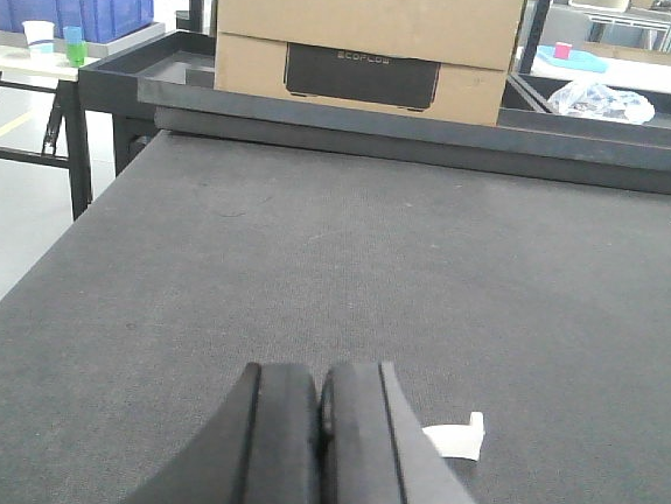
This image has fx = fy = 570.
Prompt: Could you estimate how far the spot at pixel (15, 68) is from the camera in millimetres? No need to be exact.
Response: 1321 millimetres

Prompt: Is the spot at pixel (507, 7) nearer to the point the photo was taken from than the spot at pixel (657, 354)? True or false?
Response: false

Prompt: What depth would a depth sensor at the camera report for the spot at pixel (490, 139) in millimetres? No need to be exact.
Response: 939 millimetres

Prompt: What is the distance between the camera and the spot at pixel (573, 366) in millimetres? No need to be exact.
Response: 552 millimetres

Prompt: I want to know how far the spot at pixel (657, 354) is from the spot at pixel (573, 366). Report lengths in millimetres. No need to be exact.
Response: 101 millimetres

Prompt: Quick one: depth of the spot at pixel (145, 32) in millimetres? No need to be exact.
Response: 1694 millimetres

